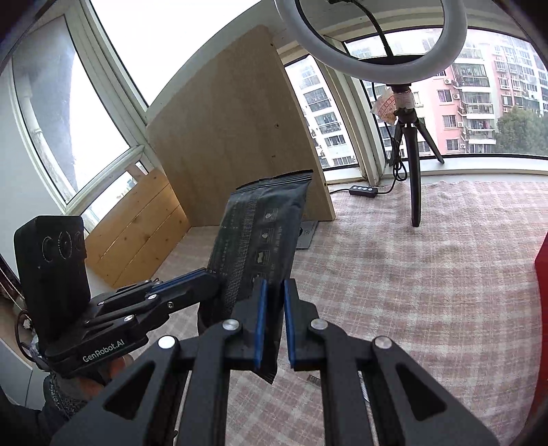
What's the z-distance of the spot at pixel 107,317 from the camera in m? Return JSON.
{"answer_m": 0.096}
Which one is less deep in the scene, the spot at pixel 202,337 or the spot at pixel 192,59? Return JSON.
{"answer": "spot at pixel 202,337"}
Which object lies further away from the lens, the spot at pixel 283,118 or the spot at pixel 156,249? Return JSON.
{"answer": "spot at pixel 156,249"}
